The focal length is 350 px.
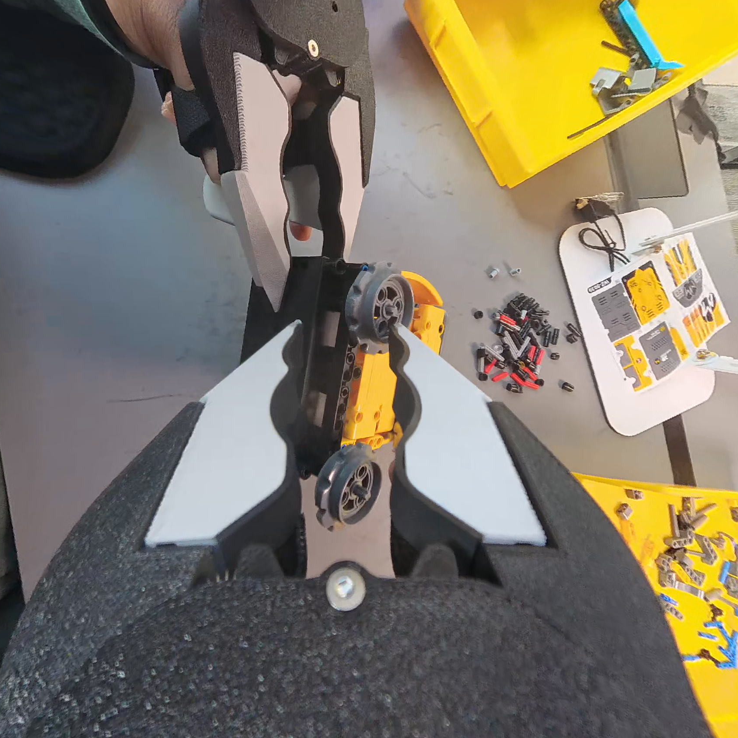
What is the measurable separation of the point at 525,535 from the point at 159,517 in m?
0.067

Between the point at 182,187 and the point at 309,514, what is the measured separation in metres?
0.273

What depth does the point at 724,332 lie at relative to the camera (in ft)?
1.452

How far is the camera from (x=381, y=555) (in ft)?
0.973

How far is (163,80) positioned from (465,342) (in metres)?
0.283

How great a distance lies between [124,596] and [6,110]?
0.325 m

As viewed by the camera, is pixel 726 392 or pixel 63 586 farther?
pixel 726 392

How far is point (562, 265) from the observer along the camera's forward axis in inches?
14.57

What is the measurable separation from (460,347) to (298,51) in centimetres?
24.6

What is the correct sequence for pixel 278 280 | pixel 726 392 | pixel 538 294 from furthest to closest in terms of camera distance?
1. pixel 726 392
2. pixel 538 294
3. pixel 278 280

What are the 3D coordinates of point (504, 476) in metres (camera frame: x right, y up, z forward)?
(0.028, -0.022, 0.076)

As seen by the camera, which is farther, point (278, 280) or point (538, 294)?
point (538, 294)

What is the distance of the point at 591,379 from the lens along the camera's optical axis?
0.376 metres

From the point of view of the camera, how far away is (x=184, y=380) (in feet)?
0.833

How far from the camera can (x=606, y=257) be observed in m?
0.384

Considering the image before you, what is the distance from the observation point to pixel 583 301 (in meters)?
0.372

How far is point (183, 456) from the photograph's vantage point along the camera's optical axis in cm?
7.5

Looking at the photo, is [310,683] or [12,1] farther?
[12,1]

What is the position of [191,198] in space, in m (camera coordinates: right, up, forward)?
(-0.138, 0.133, 0.260)

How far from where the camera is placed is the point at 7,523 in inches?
8.62

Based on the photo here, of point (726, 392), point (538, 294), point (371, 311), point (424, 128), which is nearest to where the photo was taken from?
point (371, 311)

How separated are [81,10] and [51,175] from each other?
11.2 centimetres

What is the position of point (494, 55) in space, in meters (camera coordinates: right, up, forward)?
(0.123, 0.312, 0.348)
